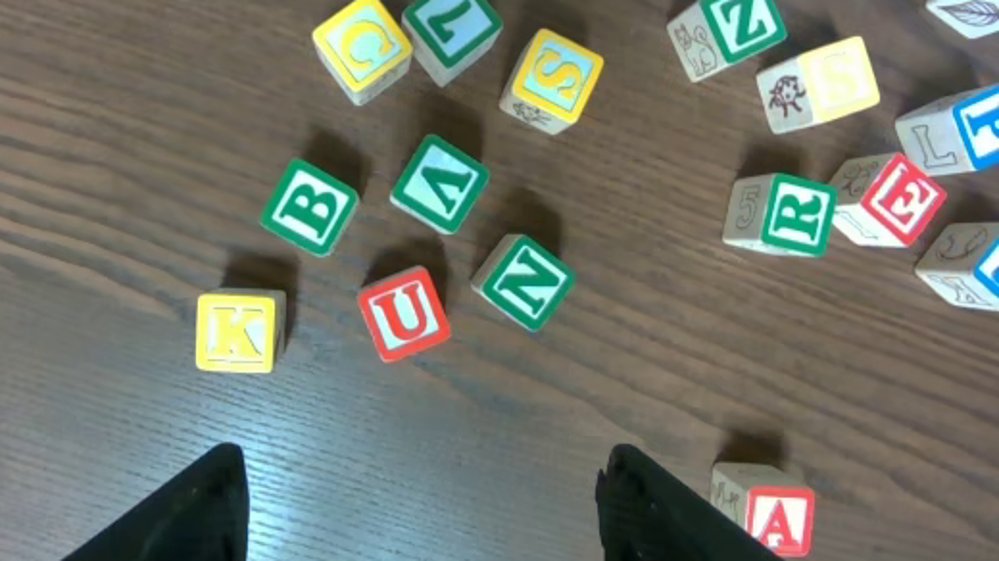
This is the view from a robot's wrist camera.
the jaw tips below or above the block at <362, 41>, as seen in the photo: Below.
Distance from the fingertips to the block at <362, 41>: 192 millimetres.
